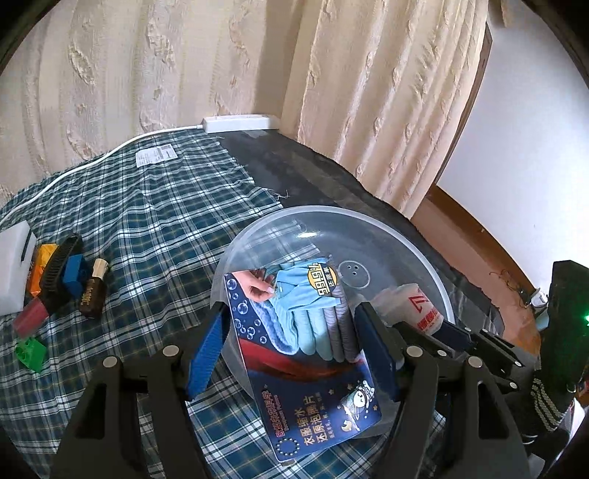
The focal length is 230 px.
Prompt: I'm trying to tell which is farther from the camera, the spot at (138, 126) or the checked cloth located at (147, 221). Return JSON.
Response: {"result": "spot at (138, 126)"}

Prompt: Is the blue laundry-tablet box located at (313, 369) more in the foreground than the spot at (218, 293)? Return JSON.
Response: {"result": true}

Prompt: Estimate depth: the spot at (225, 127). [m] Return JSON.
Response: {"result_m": 0.446}

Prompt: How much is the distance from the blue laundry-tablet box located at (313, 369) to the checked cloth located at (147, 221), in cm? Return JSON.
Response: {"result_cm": 24.6}

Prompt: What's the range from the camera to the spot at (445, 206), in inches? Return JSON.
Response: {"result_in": 81.7}

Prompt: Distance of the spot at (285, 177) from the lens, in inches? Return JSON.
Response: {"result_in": 13.5}

